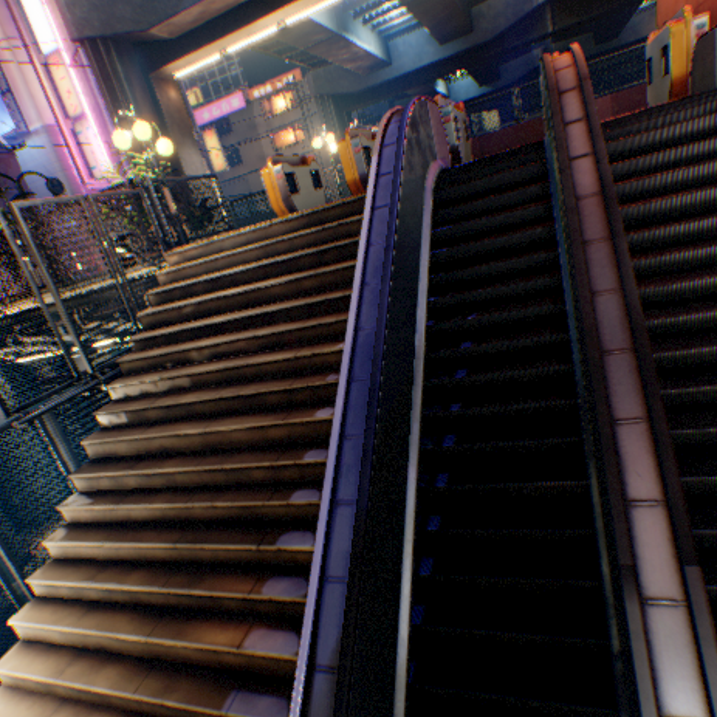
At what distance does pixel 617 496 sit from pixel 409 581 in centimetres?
184

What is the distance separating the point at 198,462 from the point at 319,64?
38.0 m

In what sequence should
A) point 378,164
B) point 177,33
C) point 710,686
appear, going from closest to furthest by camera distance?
point 710,686, point 378,164, point 177,33

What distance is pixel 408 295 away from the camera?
5329mm

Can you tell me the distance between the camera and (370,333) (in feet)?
15.0

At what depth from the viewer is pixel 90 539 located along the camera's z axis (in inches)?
210

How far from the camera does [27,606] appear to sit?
5.23 metres

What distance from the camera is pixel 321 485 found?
186 inches

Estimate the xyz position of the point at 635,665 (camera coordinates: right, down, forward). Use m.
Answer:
(1.43, 1.60, 2.49)

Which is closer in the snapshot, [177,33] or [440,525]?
[440,525]

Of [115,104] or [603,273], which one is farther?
[115,104]

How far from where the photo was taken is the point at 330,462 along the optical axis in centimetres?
391

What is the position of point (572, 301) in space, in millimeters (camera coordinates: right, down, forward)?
(2061, -527, 4945)

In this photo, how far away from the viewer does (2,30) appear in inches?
1132

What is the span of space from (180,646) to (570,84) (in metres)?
6.83

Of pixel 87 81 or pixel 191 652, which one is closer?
pixel 191 652

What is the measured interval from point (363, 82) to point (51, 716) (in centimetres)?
3909

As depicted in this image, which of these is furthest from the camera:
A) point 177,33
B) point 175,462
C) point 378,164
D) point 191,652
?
point 177,33

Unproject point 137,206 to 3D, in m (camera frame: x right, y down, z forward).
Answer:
(-3.76, -2.52, 8.49)

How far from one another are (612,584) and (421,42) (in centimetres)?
3806

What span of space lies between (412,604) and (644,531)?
192 centimetres

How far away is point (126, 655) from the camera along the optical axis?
4537mm

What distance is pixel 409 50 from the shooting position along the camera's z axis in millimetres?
34774
